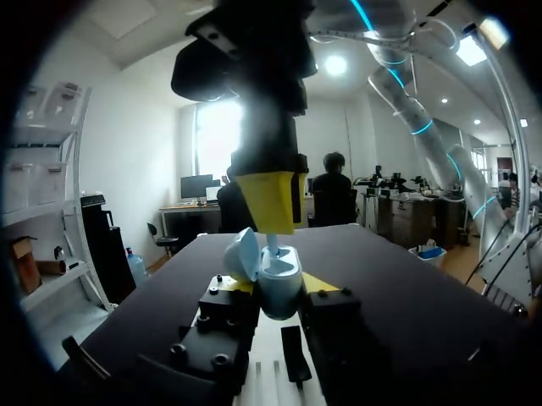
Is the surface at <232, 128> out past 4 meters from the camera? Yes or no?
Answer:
No.
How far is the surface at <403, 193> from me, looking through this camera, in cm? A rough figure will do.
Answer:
161 centimeters.
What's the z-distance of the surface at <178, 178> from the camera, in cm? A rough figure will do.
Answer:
263 centimeters.
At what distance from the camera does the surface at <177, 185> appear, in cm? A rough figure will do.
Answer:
260 centimeters.
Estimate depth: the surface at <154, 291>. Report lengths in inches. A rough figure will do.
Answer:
11 inches.
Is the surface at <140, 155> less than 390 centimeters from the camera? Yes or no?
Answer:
Yes.
